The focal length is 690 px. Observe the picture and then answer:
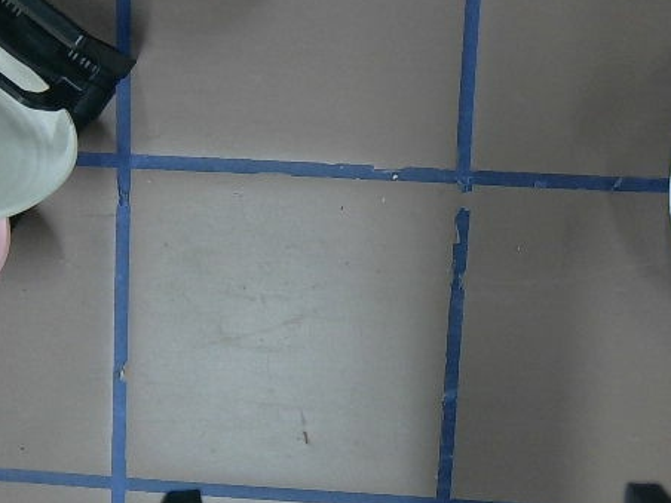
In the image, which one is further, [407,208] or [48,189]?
[407,208]

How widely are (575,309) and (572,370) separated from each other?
44 mm

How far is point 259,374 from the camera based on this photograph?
507mm

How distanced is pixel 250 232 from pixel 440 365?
16.8 cm

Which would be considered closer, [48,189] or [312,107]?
[48,189]

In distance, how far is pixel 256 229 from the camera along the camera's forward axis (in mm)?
496

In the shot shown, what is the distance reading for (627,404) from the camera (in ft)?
1.603

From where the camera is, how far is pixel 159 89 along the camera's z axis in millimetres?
491

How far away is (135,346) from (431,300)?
22.0cm

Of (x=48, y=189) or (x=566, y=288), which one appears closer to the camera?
(x=48, y=189)

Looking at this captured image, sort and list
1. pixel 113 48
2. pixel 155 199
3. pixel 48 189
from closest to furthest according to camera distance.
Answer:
1. pixel 48 189
2. pixel 113 48
3. pixel 155 199

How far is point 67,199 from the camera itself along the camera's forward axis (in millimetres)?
504

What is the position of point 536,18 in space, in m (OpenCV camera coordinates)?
(0.137, -0.159, 0.466)

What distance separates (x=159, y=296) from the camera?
507mm

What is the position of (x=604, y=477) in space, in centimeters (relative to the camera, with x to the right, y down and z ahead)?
(19.6, 16.4, 49.5)

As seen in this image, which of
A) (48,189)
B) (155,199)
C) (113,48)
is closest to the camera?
(48,189)

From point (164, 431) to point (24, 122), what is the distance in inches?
9.47

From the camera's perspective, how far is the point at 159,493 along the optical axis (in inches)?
20.57

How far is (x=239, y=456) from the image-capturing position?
51.5cm

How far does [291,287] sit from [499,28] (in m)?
0.231

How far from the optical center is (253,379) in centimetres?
50.8

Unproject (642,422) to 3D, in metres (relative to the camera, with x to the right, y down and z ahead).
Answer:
(0.221, 0.123, 0.489)

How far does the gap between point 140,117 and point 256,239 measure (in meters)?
0.119
